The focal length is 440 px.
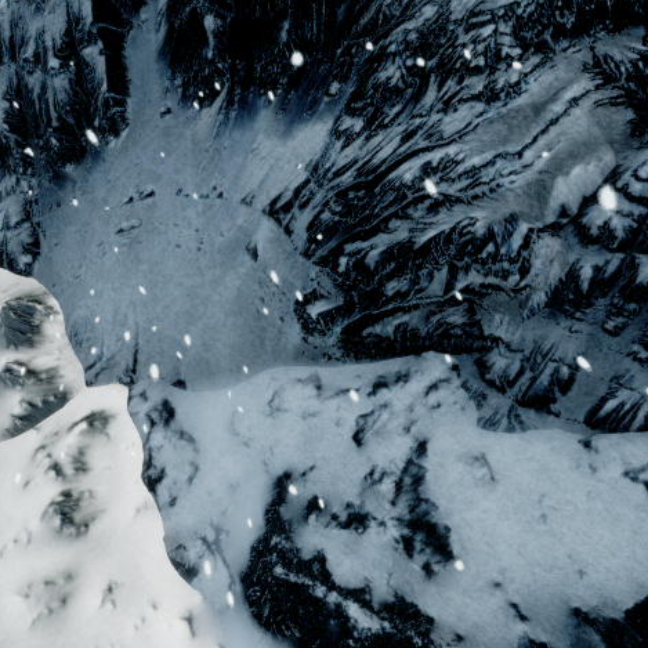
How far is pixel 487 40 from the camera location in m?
3.38

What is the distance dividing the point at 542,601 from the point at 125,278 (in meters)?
5.12

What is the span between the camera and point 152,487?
166 inches

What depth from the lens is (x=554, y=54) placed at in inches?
130

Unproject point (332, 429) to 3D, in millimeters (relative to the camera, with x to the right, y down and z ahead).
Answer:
(55, 912, 3847)

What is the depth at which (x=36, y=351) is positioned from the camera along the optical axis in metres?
5.20

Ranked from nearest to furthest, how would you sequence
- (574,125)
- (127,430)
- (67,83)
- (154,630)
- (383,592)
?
(383,592), (574,125), (154,630), (127,430), (67,83)

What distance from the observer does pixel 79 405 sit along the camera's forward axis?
4.89 metres

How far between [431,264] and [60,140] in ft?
19.1

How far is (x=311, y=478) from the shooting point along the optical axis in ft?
12.1

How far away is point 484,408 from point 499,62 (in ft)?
8.42

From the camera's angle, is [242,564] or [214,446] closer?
[242,564]

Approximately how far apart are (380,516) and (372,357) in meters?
1.36

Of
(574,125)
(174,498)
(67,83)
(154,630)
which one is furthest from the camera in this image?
(67,83)

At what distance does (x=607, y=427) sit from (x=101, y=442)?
14.7ft

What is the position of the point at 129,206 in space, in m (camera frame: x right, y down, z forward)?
(-2.58, -1.55, 5.63)

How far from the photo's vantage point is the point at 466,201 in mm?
3429

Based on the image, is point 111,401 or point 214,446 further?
point 111,401

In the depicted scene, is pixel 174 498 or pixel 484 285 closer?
pixel 484 285

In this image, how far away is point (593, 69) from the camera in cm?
327

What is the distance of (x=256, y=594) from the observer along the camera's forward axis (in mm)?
3393

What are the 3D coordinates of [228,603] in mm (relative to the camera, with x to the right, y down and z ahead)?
(-807, 2328, 3604)

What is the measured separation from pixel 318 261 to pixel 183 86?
351 cm
